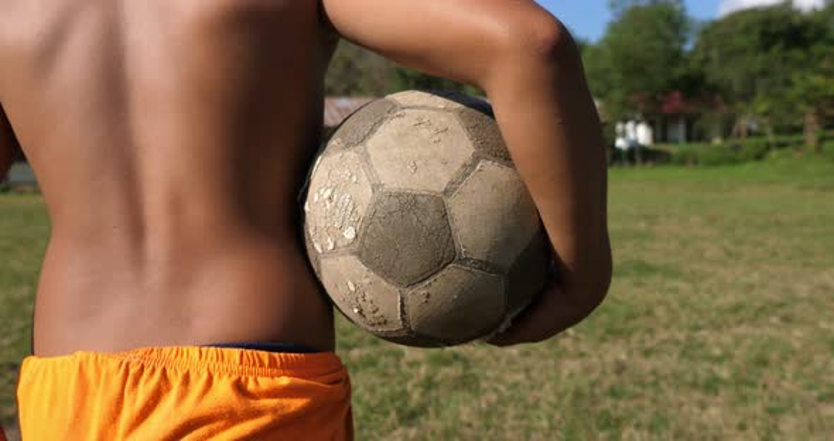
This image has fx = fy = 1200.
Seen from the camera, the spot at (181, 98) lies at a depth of 99 centimetres.
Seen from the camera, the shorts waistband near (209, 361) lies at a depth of 97 centimetres.
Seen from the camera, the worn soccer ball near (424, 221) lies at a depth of 103 centimetres.
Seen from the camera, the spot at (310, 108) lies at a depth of 104 centimetres.
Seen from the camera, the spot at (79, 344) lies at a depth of 100 centimetres.
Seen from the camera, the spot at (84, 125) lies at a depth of 100 centimetres.
